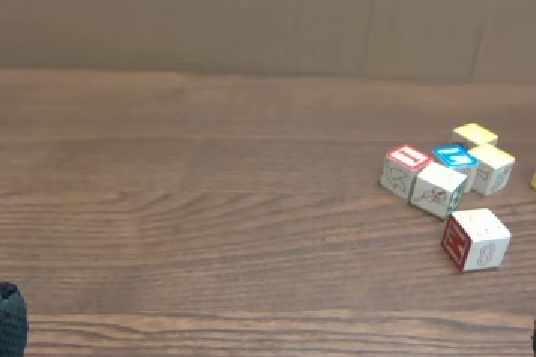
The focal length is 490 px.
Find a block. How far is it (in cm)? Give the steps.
Location: (476, 236)
Edge pixels: (441, 243), (509, 236)
Apparent size = sqrt((509 - 441)**2 + (243 - 236)**2) = 68 px
Actual size ~ 4.6 cm
Distance = focal length * actual size / apparent size = 490 * 4.6 / 68 = 33.1 cm
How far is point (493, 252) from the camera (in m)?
0.333
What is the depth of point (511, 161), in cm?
41.0
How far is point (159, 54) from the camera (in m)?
0.611
